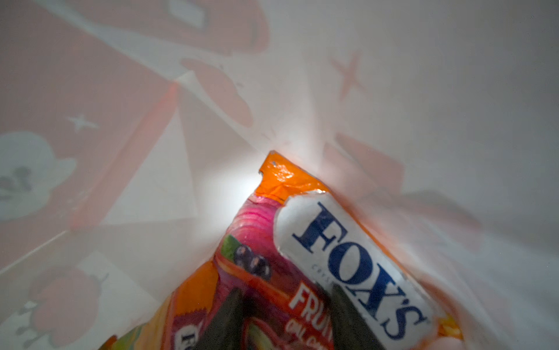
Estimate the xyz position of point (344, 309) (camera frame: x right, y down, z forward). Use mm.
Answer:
(23, 45, 75)

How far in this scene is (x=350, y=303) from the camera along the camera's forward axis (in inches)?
3.13

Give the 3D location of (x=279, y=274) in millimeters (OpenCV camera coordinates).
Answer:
(-2, 37, 86)

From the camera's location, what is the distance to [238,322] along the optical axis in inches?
3.09

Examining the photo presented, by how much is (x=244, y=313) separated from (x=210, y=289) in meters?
0.02

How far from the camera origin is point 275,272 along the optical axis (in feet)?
0.28

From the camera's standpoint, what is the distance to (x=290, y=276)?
0.282ft

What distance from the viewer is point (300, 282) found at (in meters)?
0.09

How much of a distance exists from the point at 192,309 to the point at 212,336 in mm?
28

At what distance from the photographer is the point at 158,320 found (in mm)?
93

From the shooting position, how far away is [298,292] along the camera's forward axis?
84 millimetres

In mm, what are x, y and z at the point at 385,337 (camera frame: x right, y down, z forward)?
(47, 67, 91)

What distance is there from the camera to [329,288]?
0.09m

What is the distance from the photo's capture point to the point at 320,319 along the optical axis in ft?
0.28
